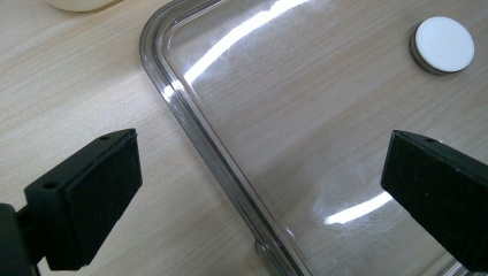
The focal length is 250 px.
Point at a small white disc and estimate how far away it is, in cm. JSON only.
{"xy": [443, 44], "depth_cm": 14.5}
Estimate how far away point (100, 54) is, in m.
0.13
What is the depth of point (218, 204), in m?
0.12
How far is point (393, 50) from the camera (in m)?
0.15
